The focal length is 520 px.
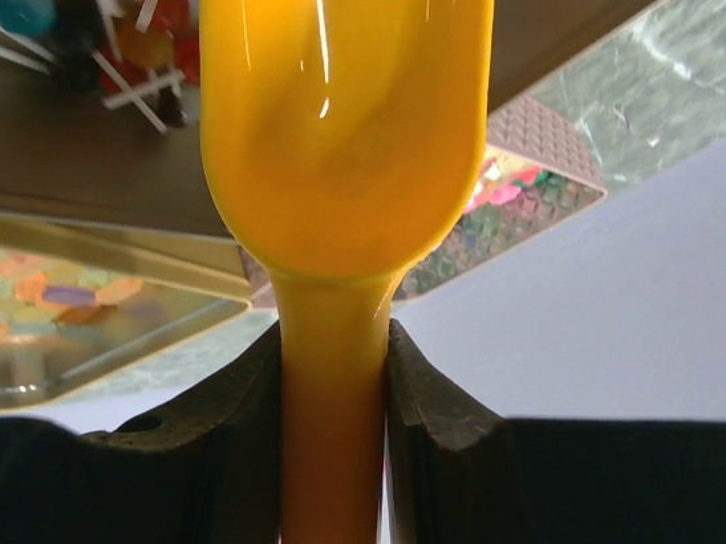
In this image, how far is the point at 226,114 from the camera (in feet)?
0.316

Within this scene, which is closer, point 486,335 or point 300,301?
point 300,301

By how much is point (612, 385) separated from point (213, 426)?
1.748 ft

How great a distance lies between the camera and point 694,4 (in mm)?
247

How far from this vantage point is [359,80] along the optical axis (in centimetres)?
9.8

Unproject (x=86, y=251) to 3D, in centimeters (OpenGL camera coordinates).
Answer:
(-9.7, 0.7, -18.1)

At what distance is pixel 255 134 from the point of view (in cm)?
9.8

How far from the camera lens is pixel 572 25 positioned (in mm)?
145

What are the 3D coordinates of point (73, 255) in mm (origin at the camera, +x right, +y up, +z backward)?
(-98, 6, -175)

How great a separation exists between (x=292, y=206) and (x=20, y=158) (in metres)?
0.088

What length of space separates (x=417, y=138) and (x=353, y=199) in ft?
0.055

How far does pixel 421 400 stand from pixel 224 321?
0.716ft

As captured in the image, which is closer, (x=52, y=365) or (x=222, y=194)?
(x=222, y=194)

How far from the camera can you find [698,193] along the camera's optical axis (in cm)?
47.8

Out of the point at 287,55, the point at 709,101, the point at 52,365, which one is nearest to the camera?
the point at 287,55

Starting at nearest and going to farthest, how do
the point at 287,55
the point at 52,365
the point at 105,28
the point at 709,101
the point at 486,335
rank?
the point at 287,55, the point at 105,28, the point at 52,365, the point at 709,101, the point at 486,335

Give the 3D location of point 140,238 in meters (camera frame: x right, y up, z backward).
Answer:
(-0.090, 0.014, -0.209)

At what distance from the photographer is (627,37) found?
256 mm

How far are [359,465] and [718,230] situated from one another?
48.5 centimetres

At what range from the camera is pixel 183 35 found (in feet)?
0.521

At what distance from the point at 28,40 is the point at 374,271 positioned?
123mm

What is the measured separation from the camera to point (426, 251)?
0.103 metres
